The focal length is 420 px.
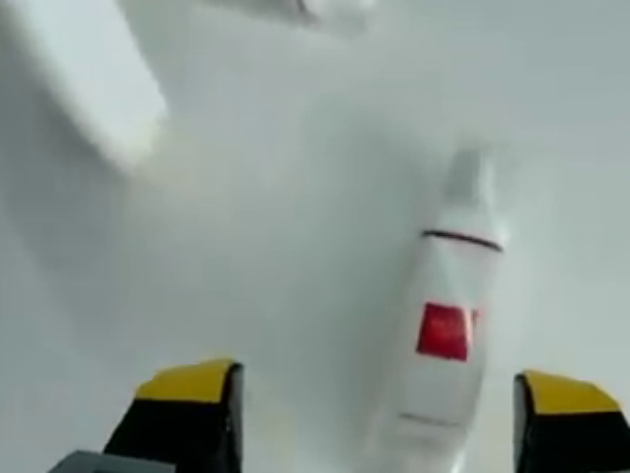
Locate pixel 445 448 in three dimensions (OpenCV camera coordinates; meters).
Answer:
(0.033, 0.059, 0.099)

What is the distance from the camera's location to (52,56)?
0.118 meters

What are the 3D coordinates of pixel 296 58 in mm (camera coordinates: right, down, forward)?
(-12, -91, 202)

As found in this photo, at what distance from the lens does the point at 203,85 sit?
203 mm

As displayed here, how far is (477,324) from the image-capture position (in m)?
0.112

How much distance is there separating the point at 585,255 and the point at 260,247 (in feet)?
0.420

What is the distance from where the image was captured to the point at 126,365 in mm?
149

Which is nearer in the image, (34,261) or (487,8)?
(34,261)

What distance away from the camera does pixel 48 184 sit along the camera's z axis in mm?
193

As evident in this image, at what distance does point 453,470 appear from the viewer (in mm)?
99

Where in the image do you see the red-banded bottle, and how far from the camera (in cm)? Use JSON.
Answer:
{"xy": [58, 12], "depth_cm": 10.5}

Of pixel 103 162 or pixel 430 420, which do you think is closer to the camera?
pixel 430 420

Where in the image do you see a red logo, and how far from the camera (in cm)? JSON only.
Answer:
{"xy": [436, 337], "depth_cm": 11.1}

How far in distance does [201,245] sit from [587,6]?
268mm

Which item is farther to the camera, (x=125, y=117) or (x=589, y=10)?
(x=589, y=10)

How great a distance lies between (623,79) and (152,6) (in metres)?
0.306

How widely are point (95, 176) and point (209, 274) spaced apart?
88mm

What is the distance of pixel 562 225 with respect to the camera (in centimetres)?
14.6

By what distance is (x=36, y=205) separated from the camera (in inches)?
7.43
